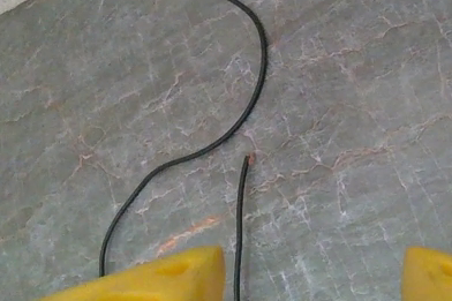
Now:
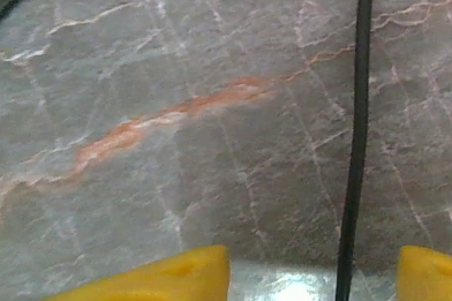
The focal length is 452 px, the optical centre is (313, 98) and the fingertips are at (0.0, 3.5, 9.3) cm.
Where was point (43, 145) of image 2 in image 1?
[145, 247]
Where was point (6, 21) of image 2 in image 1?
[137, 197]
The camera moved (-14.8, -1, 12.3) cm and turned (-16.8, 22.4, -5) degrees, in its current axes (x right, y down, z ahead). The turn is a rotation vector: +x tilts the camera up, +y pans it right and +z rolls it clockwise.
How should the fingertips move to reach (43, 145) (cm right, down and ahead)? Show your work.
Same point in image 1: (145, 247)
Lens distortion: small
Without the rotation = (145, 247) rotated by (16.8, -22.4, 5) degrees = (-98, 101)
Parallax in x = -98 - 43 = -141 px
Pixels from centre = -98 - 313 = -411 px
Depth = (focal length × move right - pixels from centre × move ahead) / parallax = (452 × (-14.8) - (-411) × 12.3) / (-141) = (-6689.6 - (-5055.3)) / (-141) = -1634.3 / (-141) = 11.6 cm
Right of the camera = (x - centre x) × depth / focal length = (43 - 313) × 11.6 / 452 = -6.9 cm
Down from the camera = (y - centre y) × depth / focal length = (145 - 98) × 11.6 / 452 = 1.2 cm
From the fingertips = (right, down, depth) - fingertips = (-6.9, 1.2, 11.6) - (0.0, 3.5, 9.3) = (-6.9, -2.3, 2.3) cm
Would the fingertips close on that exact spot? no
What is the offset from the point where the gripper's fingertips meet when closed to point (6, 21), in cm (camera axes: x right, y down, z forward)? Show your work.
Same point in image 1: (137, 197)
Lens distortion: small
Without the rotation = (137, 197) rotated by (16.8, -22.4, 5) degrees = (-117, 41)
Parallax in x = -117 - 6 = -123 px
Pixels from centre = -117 - 313 = -430 px
Depth = (focal length × move right - pixels from centre × move ahead) / parallax = (452 × (-14.8) - (-430) × 12.3) / (-123) = (-6689.6 - (-5289)) / (-123) = -1400.6 / (-123) = 11.4 cm
Right of the camera = (x - centre x) × depth / focal length = (6 - 313) × 11.4 / 452 = -7.7 cm
Down from the camera = (y - centre y) × depth / focal length = (21 - 98) × 11.4 / 452 = -1.9 cm
From the fingertips = (right, down, depth) - fingertips = (-7.7, -1.9, 11.4) - (0.0, 3.5, 9.3) = (-7.7, -5.4, 2.1) cm
Would the fingertips close on that exact spot? no
